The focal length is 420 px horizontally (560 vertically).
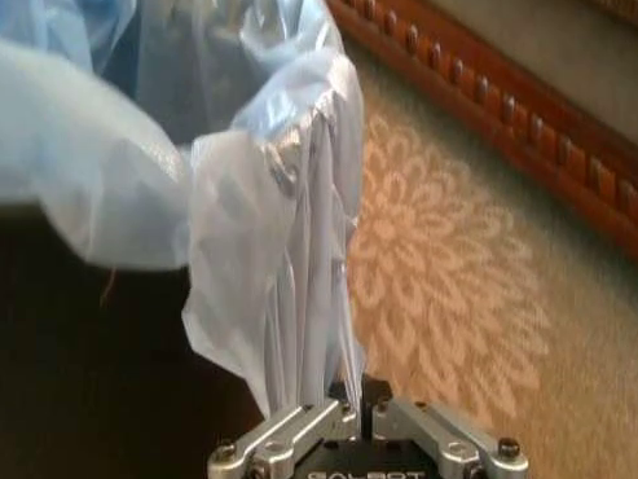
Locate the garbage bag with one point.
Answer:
[300,272]

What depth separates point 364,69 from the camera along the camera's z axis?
811mm

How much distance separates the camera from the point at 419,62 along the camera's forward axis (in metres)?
0.612

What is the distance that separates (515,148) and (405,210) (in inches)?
6.17

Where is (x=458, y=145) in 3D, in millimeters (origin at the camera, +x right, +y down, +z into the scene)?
(242, -122, 723)

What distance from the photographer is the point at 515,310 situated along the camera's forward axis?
0.518 meters

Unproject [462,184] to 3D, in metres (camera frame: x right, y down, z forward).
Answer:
(0.227, -0.065, 0.659)

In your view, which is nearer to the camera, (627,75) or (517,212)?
(627,75)

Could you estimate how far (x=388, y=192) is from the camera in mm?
605

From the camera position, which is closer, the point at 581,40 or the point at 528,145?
the point at 581,40

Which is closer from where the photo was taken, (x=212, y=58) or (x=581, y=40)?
(x=212, y=58)

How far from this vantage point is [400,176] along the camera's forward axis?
632 millimetres

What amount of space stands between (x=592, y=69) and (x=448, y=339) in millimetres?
291

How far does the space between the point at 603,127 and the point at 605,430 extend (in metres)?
0.260

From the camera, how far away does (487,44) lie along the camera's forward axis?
55.4cm

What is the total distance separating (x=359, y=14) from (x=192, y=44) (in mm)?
458

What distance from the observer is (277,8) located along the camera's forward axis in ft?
0.777

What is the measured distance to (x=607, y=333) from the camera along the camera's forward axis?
52.8 centimetres
